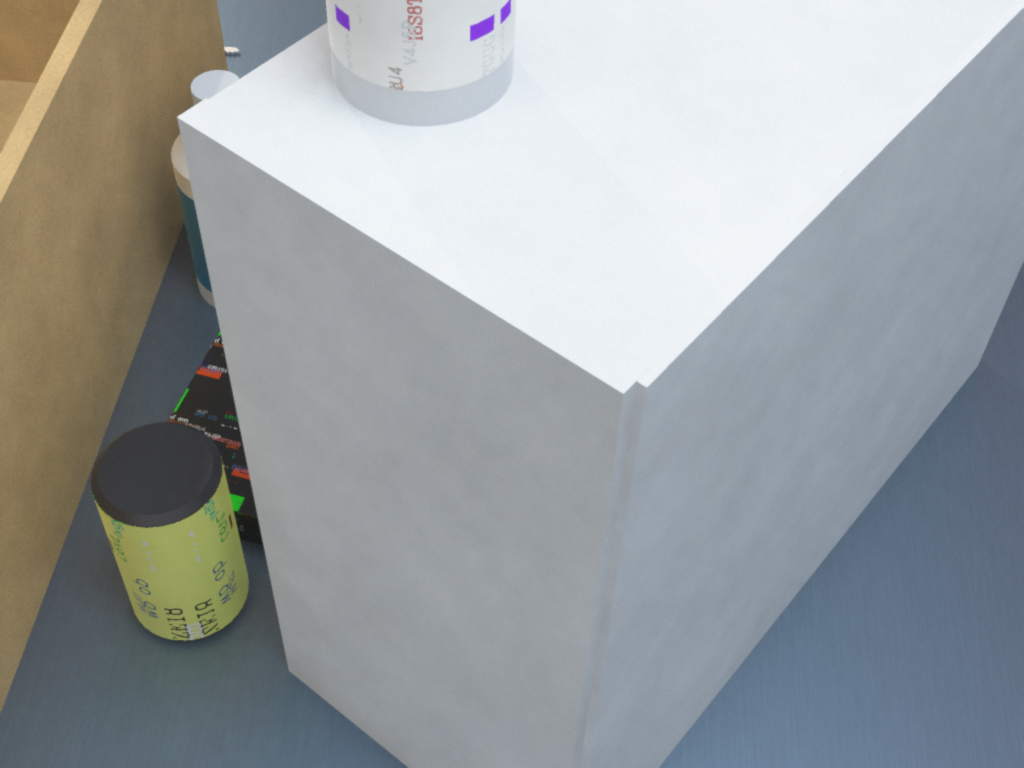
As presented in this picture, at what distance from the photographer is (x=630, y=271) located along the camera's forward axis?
42.9 cm

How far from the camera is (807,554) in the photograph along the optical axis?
2.521 ft

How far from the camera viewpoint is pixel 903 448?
33.49 inches

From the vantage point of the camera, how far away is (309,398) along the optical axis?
0.537m

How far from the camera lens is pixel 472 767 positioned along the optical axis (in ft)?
2.196

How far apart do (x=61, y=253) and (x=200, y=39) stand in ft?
0.927

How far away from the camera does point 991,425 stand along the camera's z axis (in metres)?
0.894

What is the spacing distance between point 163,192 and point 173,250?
0.050 metres

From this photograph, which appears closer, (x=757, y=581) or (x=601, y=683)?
(x=601, y=683)

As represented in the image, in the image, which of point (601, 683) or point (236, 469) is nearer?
point (601, 683)

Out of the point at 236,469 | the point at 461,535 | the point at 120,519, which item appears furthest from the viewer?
the point at 236,469

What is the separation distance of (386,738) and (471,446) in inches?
12.08

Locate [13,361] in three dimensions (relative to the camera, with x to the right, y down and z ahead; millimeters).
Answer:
(-259, -12, 720)

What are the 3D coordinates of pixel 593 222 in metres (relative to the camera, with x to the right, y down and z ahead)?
(0.026, -0.052, 0.443)

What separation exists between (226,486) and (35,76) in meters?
0.513

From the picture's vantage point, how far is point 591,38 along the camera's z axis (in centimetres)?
50.5

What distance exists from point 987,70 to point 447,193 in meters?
0.226

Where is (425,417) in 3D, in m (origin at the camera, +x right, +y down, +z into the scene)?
(-0.030, 0.012, 0.484)

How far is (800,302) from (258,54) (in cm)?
74.3

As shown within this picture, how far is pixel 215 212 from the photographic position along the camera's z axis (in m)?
0.494

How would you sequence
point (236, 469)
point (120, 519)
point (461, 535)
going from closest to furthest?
point (461, 535) < point (120, 519) < point (236, 469)

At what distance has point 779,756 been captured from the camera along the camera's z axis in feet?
2.440
